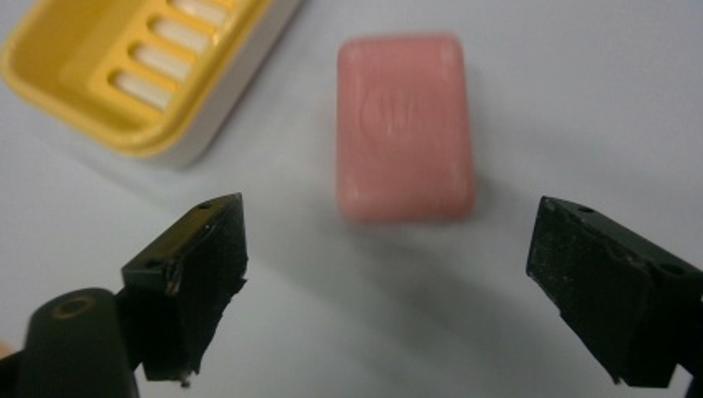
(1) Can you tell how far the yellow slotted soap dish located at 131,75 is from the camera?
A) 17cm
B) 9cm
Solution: A)
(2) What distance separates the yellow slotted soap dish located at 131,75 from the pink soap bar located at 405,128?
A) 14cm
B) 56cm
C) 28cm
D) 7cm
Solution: A)
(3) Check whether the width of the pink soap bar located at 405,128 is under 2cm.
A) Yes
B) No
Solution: B)
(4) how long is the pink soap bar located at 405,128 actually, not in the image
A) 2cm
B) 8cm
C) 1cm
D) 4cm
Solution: B)
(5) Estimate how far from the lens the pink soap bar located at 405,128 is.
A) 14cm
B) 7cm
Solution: A)
